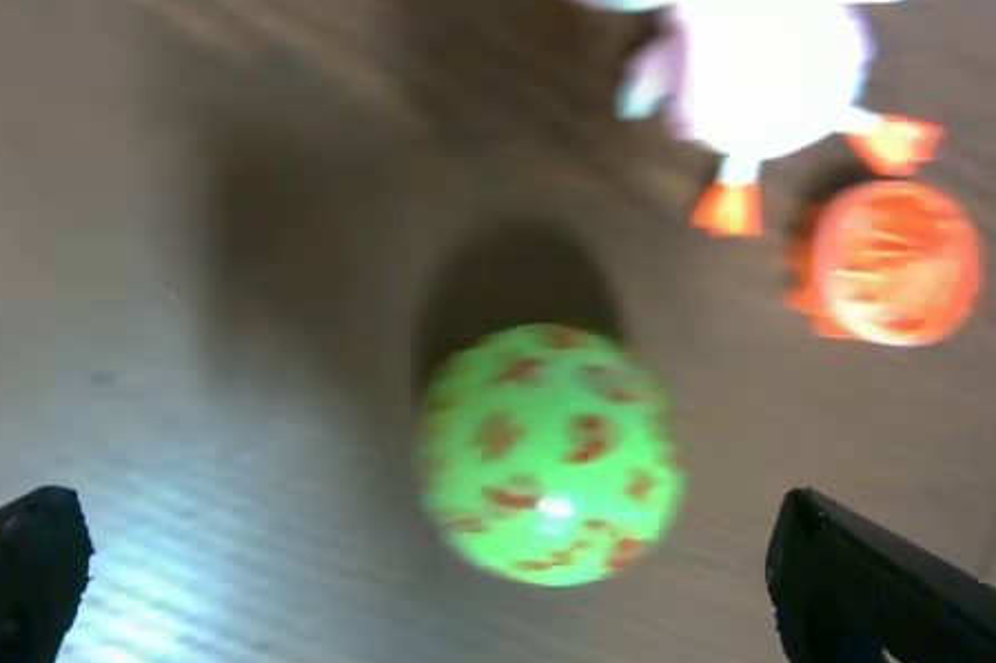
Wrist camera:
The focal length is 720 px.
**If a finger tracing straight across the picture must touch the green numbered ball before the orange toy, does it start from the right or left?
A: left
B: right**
A

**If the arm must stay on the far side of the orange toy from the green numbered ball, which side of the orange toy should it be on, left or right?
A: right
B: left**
A

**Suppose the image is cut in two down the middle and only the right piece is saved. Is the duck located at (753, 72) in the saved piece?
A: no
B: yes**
B

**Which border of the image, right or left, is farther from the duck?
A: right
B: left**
B

